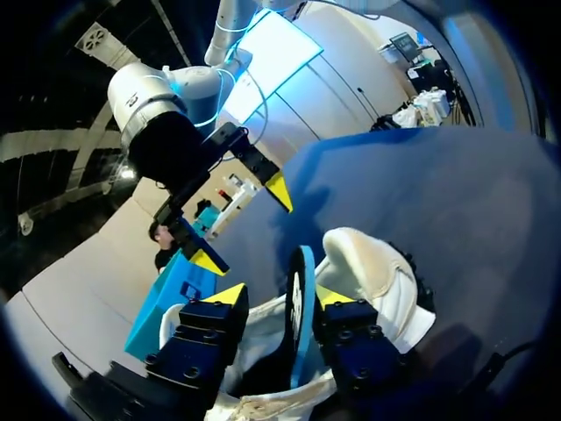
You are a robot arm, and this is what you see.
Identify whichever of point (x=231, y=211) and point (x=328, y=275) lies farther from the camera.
point (x=231, y=211)

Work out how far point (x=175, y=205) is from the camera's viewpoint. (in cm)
17.9

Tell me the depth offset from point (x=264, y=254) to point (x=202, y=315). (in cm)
-35.4

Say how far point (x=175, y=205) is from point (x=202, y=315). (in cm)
14.4

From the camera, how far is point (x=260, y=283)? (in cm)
35.0

